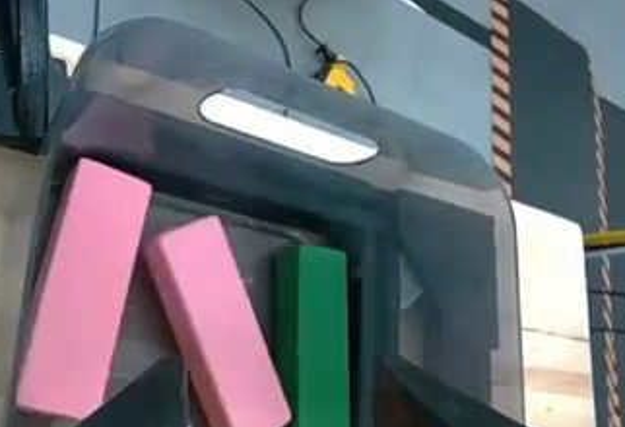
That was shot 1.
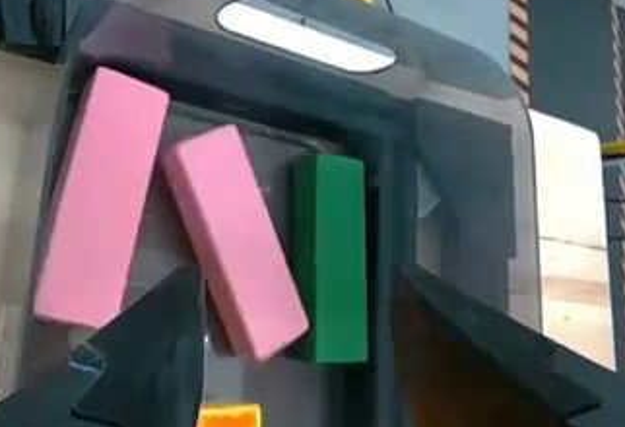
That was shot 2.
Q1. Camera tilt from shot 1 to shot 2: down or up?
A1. down

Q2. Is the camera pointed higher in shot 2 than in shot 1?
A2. no

